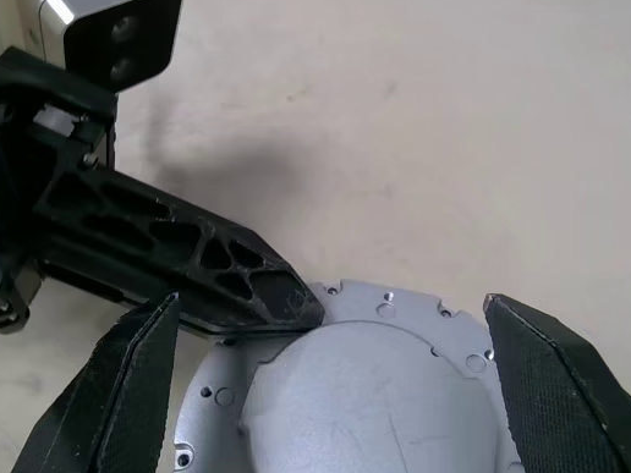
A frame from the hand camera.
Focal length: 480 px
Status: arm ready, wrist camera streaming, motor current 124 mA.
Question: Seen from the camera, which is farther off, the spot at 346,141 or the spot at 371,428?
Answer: the spot at 346,141

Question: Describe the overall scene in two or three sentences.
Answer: A round grey part with a raised, smooth centre and small holes around its rim sits on a pale, plain surface. A black mechanical finger with recessed pockets reaches in from the left and touches or overlaps the part's rim. Two dark, textured gripper fingers frame the bottom corners of the view.

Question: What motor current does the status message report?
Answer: 124 mA

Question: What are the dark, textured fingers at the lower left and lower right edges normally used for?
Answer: They are normally used to grasp and hold objects.

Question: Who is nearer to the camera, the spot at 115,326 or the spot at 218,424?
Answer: the spot at 115,326

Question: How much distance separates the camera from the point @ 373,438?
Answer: about 110 mm

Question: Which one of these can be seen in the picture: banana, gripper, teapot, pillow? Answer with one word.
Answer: Gripper

